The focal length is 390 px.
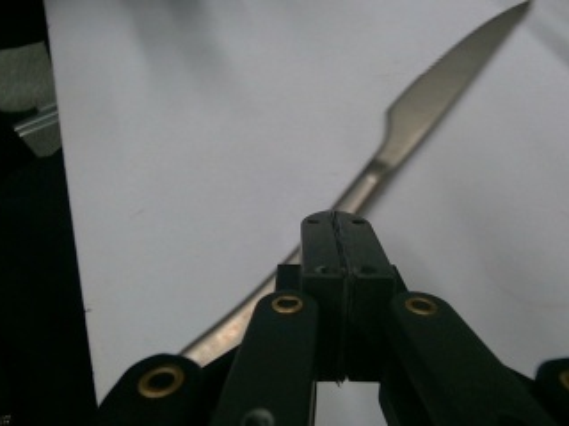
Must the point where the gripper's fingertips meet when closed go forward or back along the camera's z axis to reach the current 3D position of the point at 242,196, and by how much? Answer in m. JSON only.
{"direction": "forward", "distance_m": 0.055}

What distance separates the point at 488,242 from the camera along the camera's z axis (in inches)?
5.49

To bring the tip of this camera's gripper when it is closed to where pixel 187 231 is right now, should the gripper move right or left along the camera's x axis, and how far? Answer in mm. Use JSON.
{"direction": "left", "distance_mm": 52}

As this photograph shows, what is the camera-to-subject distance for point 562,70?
0.540 feet

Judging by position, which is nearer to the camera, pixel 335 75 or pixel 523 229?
pixel 523 229

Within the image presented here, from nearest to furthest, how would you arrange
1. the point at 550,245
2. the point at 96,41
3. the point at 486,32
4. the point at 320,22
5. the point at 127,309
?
the point at 550,245
the point at 127,309
the point at 486,32
the point at 320,22
the point at 96,41

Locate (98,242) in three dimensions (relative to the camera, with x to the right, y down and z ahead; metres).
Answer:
(-0.082, 0.013, 0.171)

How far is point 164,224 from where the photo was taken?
0.169 m

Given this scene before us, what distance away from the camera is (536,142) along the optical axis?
153mm

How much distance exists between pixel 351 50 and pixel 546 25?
0.091m

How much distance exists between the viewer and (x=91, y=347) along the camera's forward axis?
0.151 meters

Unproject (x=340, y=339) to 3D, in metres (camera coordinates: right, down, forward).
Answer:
(0.011, 0.025, 0.076)

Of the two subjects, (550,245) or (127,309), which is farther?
(127,309)

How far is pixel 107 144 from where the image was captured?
0.641 ft

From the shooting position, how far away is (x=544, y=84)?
16.3 centimetres

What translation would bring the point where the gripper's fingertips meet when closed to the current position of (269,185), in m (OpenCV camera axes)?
(-0.018, -0.021, 0.055)

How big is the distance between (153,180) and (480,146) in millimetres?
144

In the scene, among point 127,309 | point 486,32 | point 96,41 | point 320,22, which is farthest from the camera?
point 96,41

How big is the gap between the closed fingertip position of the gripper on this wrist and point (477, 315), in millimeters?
63

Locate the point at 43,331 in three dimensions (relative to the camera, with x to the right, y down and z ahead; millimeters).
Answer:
(-113, 55, 181)

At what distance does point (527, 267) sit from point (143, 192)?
159mm

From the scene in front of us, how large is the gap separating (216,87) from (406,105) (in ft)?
0.311

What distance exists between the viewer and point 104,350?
0.490 feet

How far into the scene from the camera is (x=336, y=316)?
2.94 inches

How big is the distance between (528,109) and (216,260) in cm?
14.5

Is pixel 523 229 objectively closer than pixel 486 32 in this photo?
Yes
